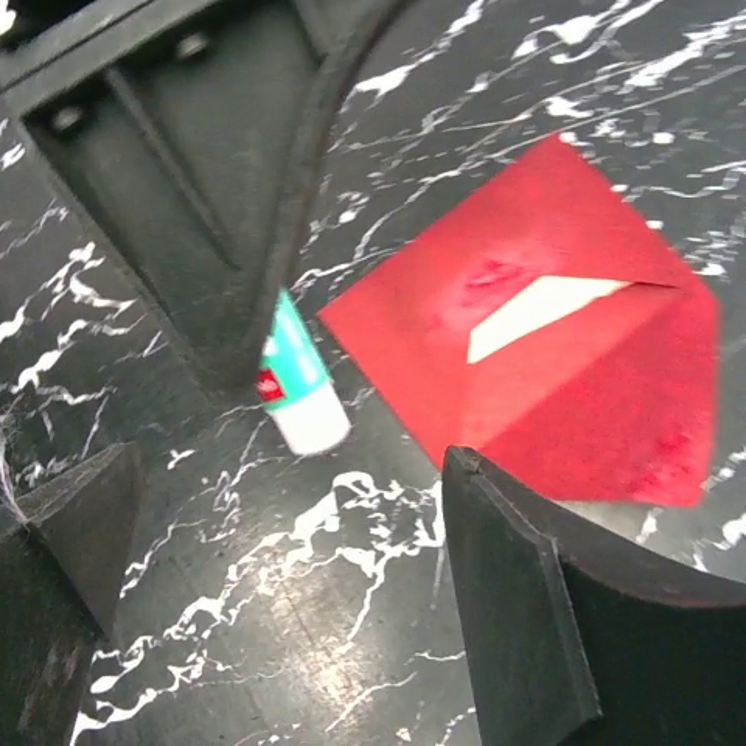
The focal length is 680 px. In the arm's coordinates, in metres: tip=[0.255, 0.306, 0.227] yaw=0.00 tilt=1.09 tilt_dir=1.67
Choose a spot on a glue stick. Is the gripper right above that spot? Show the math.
Glue stick: at (296, 389)
Where the gripper would land: (374, 497)
Gap right in the picture ≈ -0.002 m
Gap up in the picture ≈ 0.019 m
Picture right, in the arm's axes = (cos(yaw), sin(yaw)) = (cos(0.00), sin(0.00)) = (1.000, 0.000)
Picture up, in the arm's axes = (-sin(yaw), cos(yaw)) = (0.000, 1.000)
Move = gap right × picture right + gap up × picture up = -0.002 × (1.000, 0.000) + 0.019 × (0.000, 1.000) = (-0.002, 0.019) m
Goal = tip + move = (0.255, 0.306) + (-0.002, 0.019) = (0.253, 0.325) m
Length of the move = √((-0.002)² + 0.019²) = 0.019 m
Lined up (within 0.02 m)? 0.019 < 0.02, so yes
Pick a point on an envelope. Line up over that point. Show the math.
Envelope: at (526, 333)
Where the gripper would land: (374, 497)
Gap right in the picture ≈ 0.081 m
Gap up in the picture ≈ 0.082 m
Picture right, in the arm's axes = (cos(yaw), sin(yaw)) = (cos(0.00), sin(0.00)) = (1.000, 0.000)
Picture up, in the arm's axes = (-sin(yaw), cos(yaw)) = (0.000, 1.000)
Move = gap right × picture right + gap up × picture up = 0.081 × (1.000, 0.000) + 0.082 × (0.000, 1.000) = (0.081, 0.082) m
Goal = tip + move = (0.255, 0.306) + (0.081, 0.082) = (0.336, 0.388) m
Length of the move = √(0.081² + 0.082²) = 0.115 m
Lined up before the move (within 0.02 m)? 0.115 ≥ 0.02, so no
